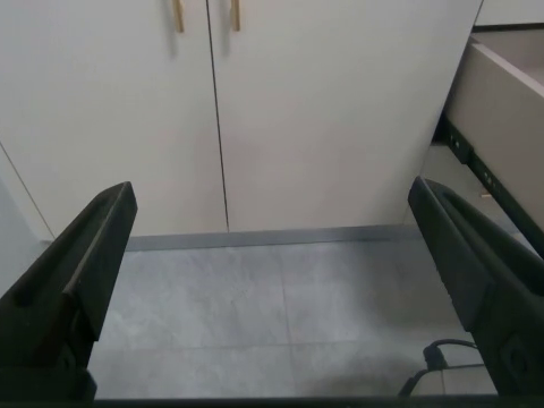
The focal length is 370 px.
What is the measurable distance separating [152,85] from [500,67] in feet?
1.796

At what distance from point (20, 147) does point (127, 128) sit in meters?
0.207

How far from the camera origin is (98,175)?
2.355ft

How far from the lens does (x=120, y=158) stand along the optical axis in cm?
69.8

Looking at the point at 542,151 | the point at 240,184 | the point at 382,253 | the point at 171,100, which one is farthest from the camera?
the point at 382,253

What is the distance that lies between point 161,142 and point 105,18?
0.741 ft

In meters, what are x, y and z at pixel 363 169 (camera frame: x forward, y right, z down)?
(0.792, 0.192, -0.073)

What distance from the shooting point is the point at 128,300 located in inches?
34.32

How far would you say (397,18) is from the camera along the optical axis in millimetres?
581

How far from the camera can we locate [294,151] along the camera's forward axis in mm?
737

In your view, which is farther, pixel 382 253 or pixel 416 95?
pixel 382 253

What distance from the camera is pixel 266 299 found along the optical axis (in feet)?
2.933

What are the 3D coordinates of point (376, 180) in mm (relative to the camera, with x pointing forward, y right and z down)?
(820, 229, -51)

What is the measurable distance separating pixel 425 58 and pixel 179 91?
41.9 centimetres

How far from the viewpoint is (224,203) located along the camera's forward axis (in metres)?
0.819

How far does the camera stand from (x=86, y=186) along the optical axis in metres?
0.732

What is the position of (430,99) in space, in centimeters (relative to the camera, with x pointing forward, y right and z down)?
(69.1, 28.9, -19.2)

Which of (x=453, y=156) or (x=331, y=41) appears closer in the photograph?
(x=331, y=41)

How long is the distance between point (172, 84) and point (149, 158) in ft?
0.542

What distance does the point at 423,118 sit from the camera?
0.718m

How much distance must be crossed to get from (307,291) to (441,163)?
16.62 inches

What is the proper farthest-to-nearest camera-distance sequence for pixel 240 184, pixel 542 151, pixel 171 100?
1. pixel 240 184
2. pixel 171 100
3. pixel 542 151
